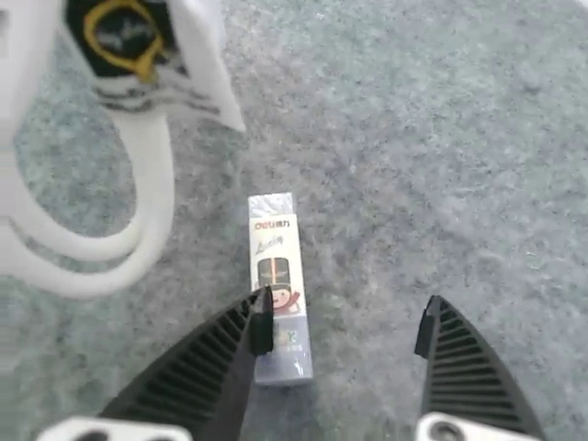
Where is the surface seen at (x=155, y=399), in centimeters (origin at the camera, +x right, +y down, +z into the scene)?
(-2.9, 3.5, 8.2)

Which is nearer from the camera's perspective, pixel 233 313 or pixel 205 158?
pixel 233 313

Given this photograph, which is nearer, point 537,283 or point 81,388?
point 81,388

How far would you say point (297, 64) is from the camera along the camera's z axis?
209 mm

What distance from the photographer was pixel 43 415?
0.394 feet

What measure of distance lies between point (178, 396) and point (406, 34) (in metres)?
0.22

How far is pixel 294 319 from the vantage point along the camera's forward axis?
122 millimetres

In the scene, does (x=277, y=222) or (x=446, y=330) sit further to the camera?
(x=277, y=222)

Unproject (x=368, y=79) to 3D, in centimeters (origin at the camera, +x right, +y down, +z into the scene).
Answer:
(3.4, -7.3, 21.4)

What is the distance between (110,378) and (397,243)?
0.11 meters

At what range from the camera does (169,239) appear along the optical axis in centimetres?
15.2

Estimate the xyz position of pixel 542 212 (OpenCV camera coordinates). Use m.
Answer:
(0.110, -0.004, 0.191)

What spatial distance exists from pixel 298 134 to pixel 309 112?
0.01 m

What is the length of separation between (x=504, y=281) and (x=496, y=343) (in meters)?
0.03

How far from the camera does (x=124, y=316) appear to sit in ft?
0.45

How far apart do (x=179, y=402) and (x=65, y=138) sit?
0.13 m

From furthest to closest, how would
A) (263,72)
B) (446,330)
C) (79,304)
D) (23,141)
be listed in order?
1. (263,72)
2. (23,141)
3. (79,304)
4. (446,330)

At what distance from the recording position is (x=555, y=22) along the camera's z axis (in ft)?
0.88

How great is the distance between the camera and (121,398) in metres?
0.08

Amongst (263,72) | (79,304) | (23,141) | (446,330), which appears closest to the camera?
(446,330)

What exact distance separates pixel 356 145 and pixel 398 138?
23 millimetres

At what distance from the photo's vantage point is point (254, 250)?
131 mm

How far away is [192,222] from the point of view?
15.7 centimetres
